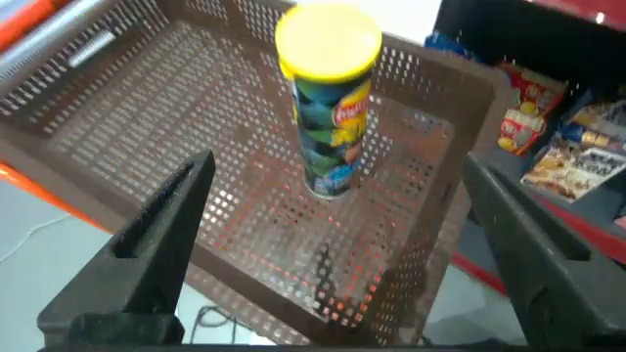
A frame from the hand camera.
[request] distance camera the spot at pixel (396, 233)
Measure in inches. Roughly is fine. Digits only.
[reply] 15
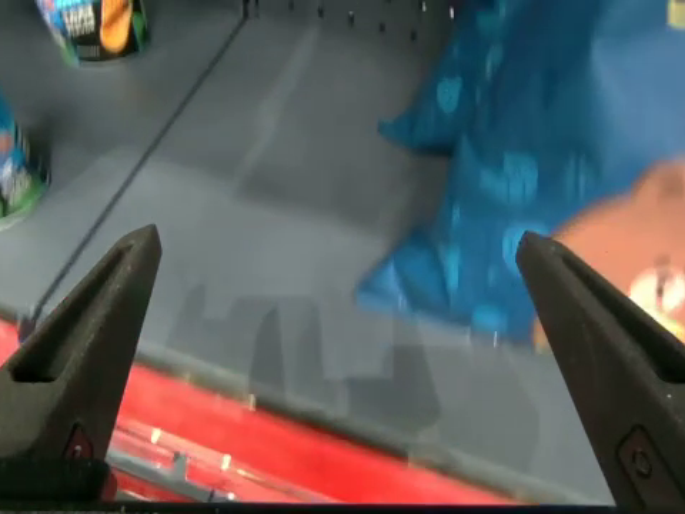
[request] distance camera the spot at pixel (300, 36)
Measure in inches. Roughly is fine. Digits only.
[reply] 15
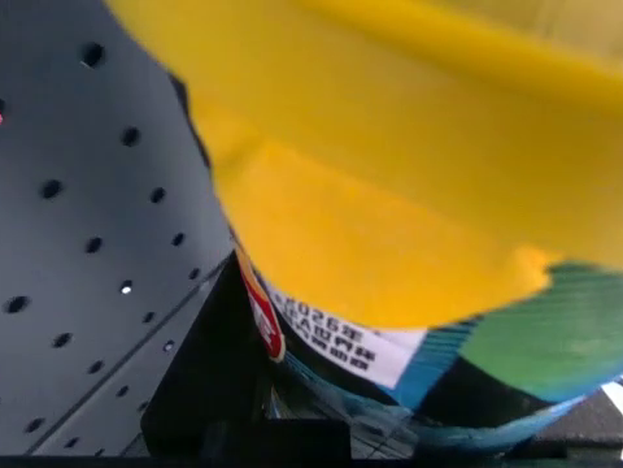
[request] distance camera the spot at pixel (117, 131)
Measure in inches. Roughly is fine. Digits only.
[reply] 5
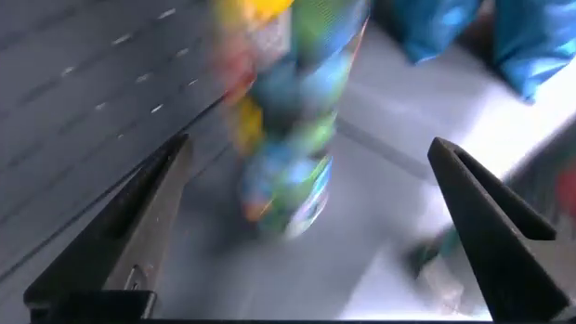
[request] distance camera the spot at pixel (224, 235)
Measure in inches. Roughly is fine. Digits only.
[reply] 10
